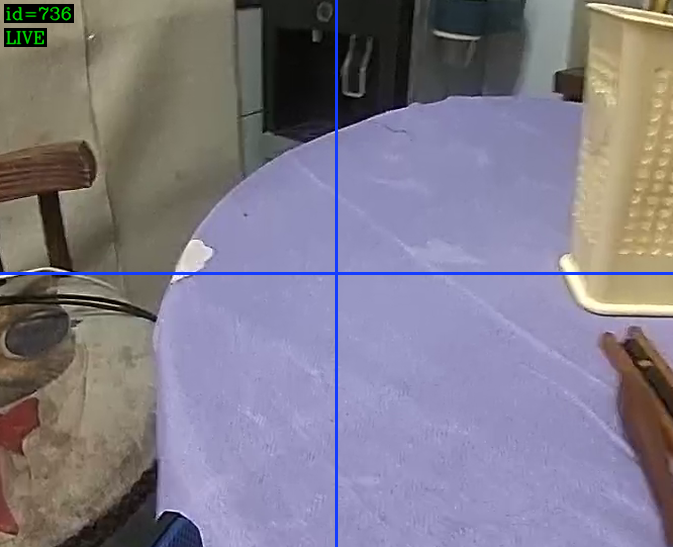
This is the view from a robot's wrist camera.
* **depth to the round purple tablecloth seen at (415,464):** 220 mm
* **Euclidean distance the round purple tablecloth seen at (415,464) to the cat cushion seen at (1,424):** 333 mm
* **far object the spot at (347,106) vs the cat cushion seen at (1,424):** the spot at (347,106)
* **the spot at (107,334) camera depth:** 495 mm
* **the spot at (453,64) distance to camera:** 966 mm
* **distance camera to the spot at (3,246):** 859 mm
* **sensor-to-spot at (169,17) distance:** 957 mm
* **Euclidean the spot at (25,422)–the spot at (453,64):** 827 mm
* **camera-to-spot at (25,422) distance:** 401 mm
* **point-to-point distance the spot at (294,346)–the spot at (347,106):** 820 mm
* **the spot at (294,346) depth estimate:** 288 mm
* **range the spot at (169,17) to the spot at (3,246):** 447 mm
